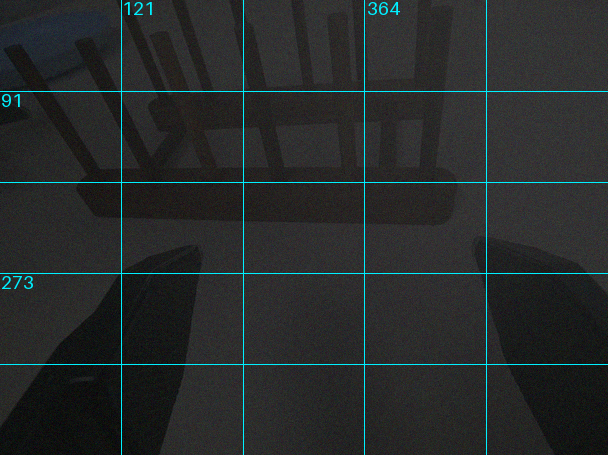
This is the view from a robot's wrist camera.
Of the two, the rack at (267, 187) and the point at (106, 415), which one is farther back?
the rack at (267, 187)

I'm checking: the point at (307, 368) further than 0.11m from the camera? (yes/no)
yes

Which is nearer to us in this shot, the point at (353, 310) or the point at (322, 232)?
the point at (353, 310)

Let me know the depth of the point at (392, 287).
approximately 0.170m

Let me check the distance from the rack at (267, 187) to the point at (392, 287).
approximately 0.082m

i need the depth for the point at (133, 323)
approximately 0.064m

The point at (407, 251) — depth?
approximately 0.184m

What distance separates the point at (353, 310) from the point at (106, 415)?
approximately 0.119m

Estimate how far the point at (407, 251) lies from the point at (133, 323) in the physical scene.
approximately 0.143m

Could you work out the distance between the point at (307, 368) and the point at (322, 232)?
approximately 0.074m

